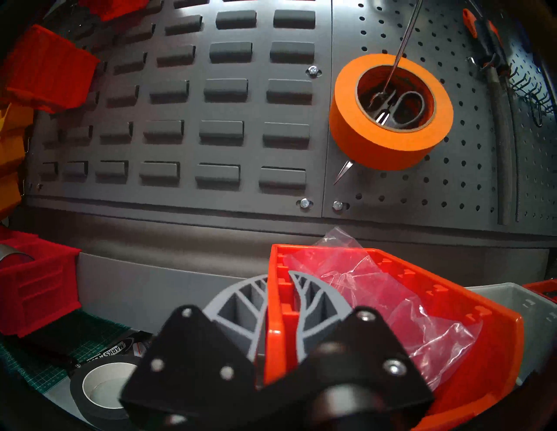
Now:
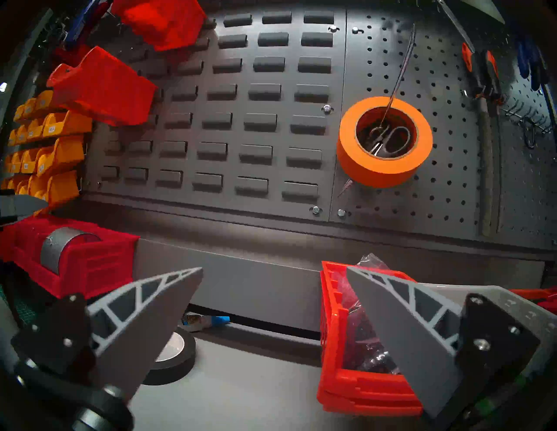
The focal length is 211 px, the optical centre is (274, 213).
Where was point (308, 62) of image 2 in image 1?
[287, 15]
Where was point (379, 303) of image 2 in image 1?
on the gripper
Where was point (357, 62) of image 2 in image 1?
[347, 18]
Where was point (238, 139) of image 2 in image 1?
[198, 114]
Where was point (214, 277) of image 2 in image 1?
[176, 300]
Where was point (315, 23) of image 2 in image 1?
out of view
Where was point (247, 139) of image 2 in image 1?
[209, 113]
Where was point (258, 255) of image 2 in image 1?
[234, 260]
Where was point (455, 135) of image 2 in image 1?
[466, 107]
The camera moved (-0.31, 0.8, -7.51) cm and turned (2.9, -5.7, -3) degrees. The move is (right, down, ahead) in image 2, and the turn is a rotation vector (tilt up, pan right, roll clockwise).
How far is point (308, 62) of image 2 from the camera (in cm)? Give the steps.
Same point in image 1: (287, 15)
Lens distortion: too large to triangulate
Estimated depth ~ 30.2 cm
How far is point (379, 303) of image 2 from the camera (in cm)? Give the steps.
Same point in image 1: it moves with the camera, so can't triangulate
Estimated depth ~ 8.1 cm
